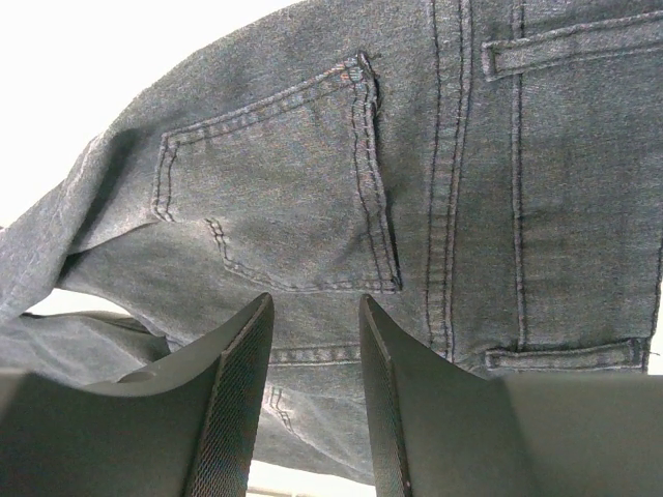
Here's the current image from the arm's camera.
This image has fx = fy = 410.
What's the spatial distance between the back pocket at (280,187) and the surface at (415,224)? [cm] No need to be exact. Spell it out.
Seven centimetres.

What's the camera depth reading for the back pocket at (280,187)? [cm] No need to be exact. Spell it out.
Twenty-one centimetres.

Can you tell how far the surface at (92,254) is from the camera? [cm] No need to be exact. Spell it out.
Twenty-eight centimetres.

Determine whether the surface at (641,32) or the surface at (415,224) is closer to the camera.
The surface at (641,32).

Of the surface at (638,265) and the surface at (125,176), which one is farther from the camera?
The surface at (125,176).

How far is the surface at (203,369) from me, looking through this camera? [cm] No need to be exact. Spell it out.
Eight centimetres.

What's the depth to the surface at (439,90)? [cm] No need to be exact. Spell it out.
Fifteen centimetres.

